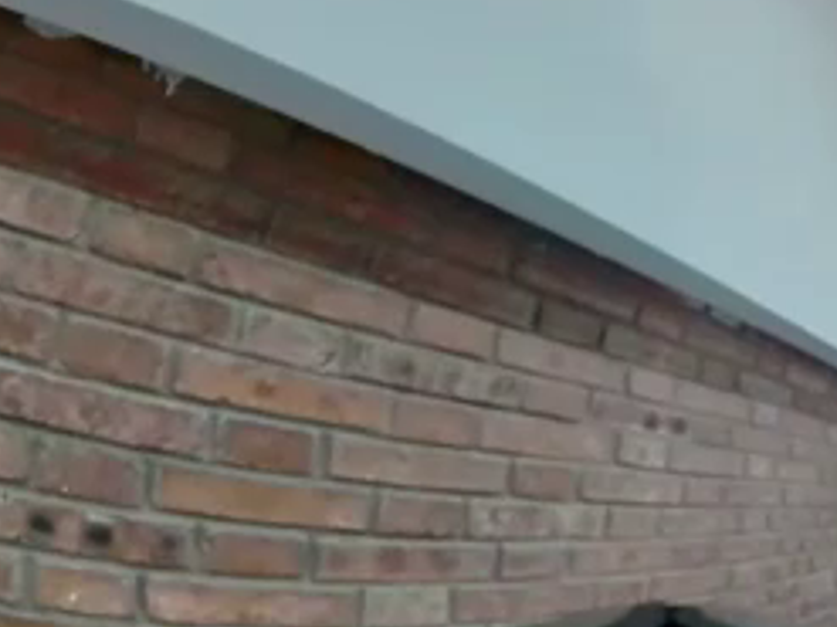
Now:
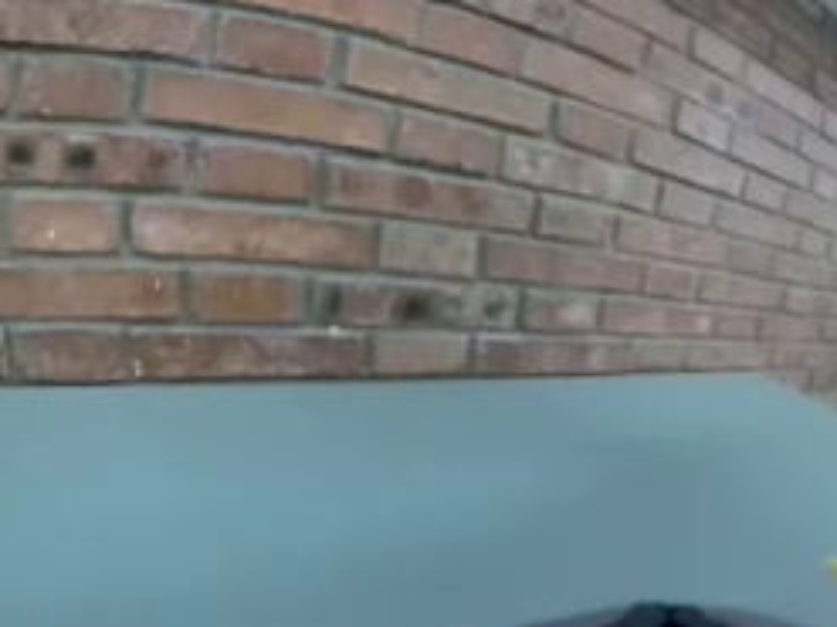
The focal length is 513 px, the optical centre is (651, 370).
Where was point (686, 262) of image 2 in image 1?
[636, 572]
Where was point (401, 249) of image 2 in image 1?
[382, 609]
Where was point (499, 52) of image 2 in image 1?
[462, 429]
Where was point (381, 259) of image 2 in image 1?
[364, 619]
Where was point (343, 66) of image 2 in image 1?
[328, 459]
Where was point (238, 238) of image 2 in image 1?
[241, 609]
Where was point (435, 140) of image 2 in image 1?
[409, 514]
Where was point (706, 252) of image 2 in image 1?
[654, 558]
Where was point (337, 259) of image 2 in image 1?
[326, 622]
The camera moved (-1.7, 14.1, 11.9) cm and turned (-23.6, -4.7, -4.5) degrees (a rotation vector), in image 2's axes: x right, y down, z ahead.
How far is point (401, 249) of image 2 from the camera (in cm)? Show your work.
Match in image 1: (382, 609)
Lens distortion: too large to triangulate
Depth by eye ≈ 49.6 cm
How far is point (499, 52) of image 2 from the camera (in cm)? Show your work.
Match in image 1: (462, 429)
Lens distortion: too large to triangulate
Depth by eye ≈ 48.4 cm
